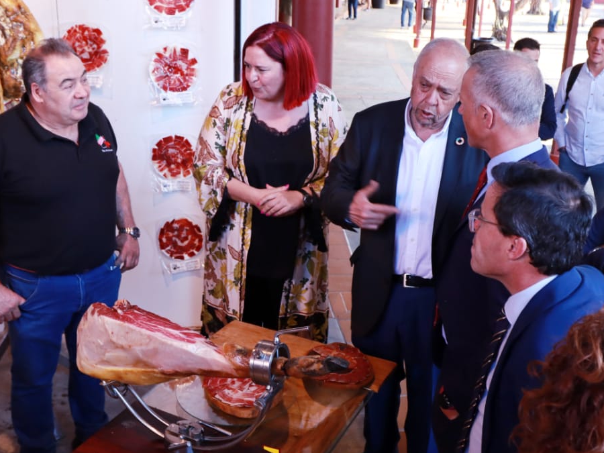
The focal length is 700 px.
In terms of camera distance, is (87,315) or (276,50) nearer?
(87,315)

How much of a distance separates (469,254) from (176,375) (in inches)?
39.3

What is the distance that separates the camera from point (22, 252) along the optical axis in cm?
269

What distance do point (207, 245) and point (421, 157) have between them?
111 cm

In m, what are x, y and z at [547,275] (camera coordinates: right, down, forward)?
(0.62, 0.12, 1.77)

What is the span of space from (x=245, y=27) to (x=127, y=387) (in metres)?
2.62

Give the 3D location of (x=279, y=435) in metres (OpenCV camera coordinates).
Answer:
(-0.06, 0.58, 1.98)

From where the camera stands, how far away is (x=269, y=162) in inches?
116

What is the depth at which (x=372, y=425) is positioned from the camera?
3.02 metres

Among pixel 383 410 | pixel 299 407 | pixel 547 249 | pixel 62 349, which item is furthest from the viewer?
pixel 62 349

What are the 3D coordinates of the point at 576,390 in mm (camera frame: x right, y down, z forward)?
(455, 271, 1170)

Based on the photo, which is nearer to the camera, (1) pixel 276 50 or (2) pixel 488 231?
(2) pixel 488 231

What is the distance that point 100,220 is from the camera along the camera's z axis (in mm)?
2807

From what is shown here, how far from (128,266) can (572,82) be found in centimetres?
358

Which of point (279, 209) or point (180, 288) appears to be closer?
point (279, 209)

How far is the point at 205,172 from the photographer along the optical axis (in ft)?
9.85

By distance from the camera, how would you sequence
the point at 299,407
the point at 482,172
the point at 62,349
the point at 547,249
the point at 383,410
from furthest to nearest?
the point at 62,349, the point at 383,410, the point at 482,172, the point at 299,407, the point at 547,249

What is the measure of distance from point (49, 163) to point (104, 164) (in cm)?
24

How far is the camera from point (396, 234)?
2.62 meters

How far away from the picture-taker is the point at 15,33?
117 inches

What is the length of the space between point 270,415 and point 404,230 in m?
0.91

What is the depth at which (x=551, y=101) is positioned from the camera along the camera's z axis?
15.0 feet

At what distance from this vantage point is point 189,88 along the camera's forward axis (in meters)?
3.99
